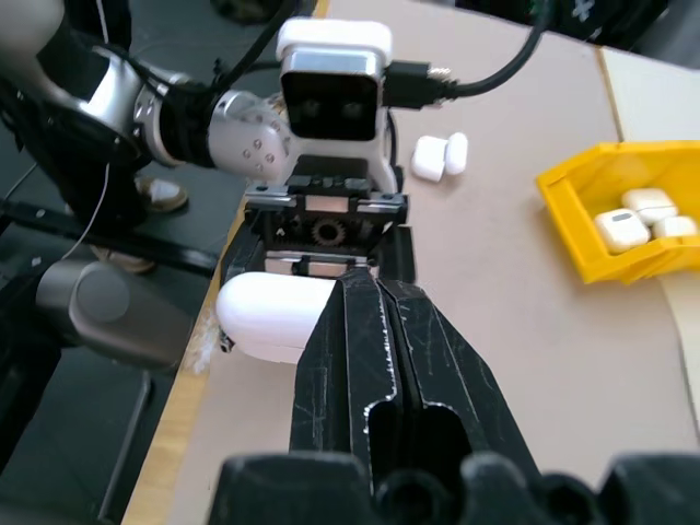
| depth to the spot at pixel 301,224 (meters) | 0.198 |
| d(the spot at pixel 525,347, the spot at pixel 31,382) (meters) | 0.431 |
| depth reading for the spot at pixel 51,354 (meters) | 0.412 |
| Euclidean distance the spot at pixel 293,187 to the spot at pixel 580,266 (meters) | 0.299 |
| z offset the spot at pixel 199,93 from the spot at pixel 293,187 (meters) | 0.117 |
